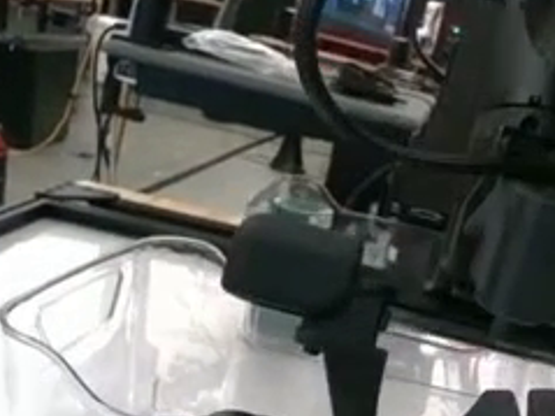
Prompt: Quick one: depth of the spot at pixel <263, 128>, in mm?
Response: Estimated at 1126 mm.

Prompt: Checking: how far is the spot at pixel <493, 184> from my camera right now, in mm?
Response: The spot at pixel <493, 184> sits about 228 mm away.

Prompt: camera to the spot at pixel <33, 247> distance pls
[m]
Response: Maybe 0.730 m.

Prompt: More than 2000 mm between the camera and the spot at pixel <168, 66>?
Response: no

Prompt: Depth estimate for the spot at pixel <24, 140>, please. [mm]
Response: Looks like 4239 mm.

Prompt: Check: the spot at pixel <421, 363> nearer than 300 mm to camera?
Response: no

